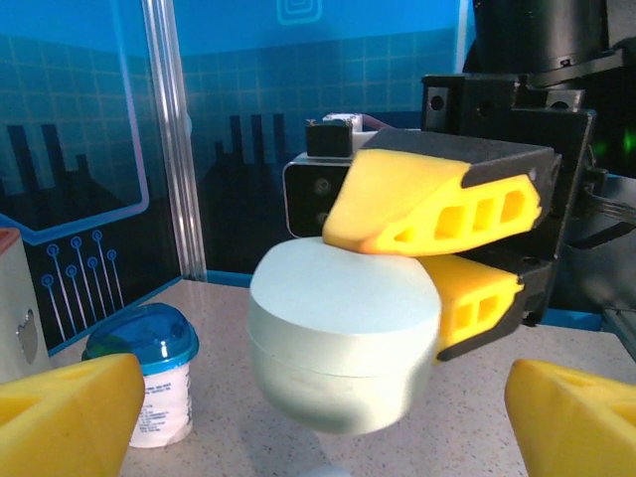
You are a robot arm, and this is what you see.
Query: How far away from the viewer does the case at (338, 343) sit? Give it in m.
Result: 0.066
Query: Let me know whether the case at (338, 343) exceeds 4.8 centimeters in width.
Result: no
